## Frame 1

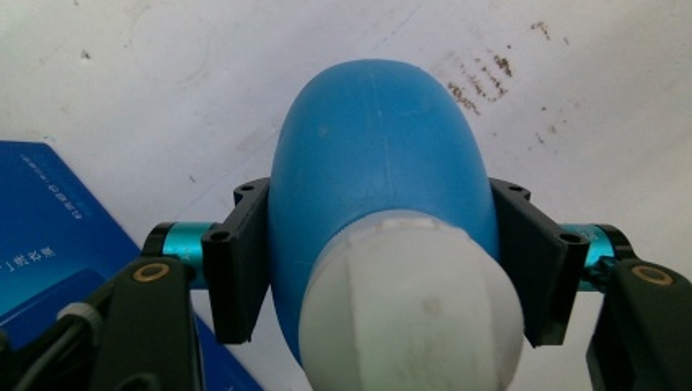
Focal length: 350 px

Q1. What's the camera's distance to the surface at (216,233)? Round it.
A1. 0.08 metres

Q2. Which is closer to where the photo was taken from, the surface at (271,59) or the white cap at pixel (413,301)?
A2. The white cap at pixel (413,301)

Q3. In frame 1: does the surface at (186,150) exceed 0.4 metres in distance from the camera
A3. No

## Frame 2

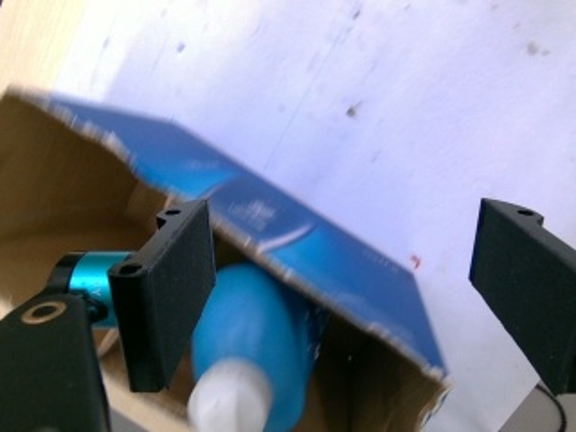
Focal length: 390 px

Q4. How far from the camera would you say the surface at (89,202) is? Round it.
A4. 0.30 metres

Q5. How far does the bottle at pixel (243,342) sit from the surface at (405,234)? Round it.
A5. 0.20 metres

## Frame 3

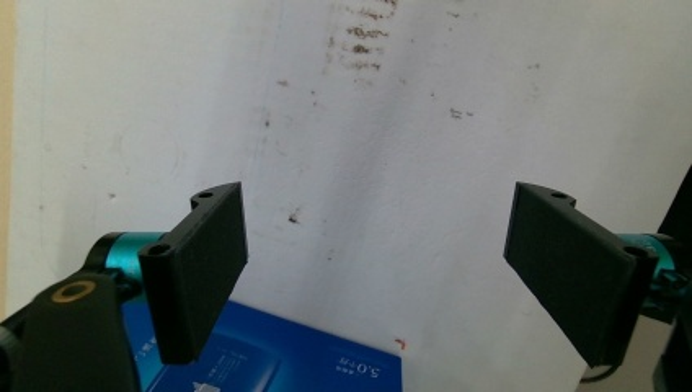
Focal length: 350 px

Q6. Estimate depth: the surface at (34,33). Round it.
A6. 0.27 metres

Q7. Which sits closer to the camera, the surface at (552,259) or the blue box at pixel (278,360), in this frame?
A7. The surface at (552,259)

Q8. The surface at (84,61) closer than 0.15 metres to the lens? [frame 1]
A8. No

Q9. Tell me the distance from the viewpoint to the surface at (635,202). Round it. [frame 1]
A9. 0.24 metres

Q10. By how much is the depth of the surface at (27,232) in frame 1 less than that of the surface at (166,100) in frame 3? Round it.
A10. 0.10 metres

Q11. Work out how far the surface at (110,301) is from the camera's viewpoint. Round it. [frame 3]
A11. 0.06 metres

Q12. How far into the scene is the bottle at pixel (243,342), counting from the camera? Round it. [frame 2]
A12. 0.17 metres

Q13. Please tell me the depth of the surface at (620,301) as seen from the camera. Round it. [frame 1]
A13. 0.06 metres

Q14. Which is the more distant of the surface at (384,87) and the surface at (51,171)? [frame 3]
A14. The surface at (51,171)

